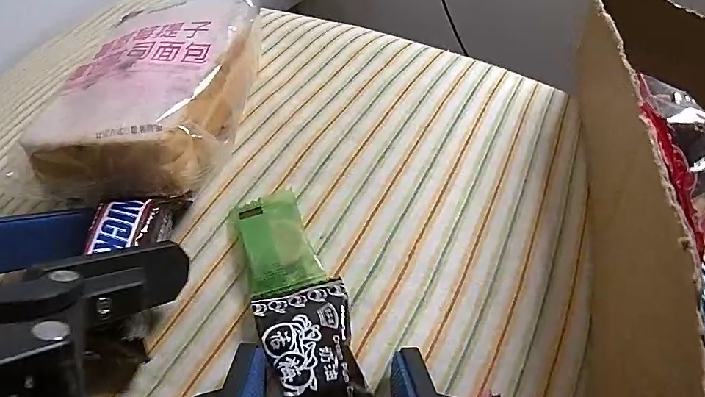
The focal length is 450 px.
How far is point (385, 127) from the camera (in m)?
0.189
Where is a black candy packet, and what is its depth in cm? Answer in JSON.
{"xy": [324, 376], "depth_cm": 11.6}
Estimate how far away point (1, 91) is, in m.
0.239
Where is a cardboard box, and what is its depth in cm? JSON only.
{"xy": [637, 251], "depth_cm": 9.9}
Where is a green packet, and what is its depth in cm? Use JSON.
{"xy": [277, 248], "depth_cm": 14.9}
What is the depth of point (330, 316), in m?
0.126
